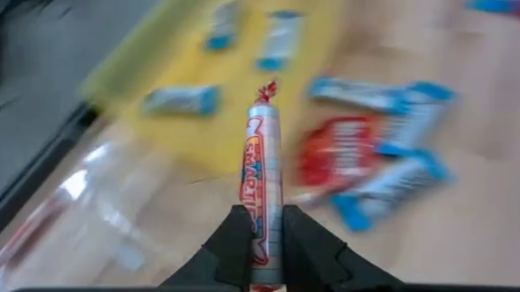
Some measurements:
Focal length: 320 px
Operator: If a marble started at the yellow tray at (161,58) and rolled straight toward the right edge of the photo, would it cross the photo's centre line?
Robot: Yes
Operator: To hide the part of the yellow tray at (161,58), which half of the photo should you cover, the right or left?
Robot: Left
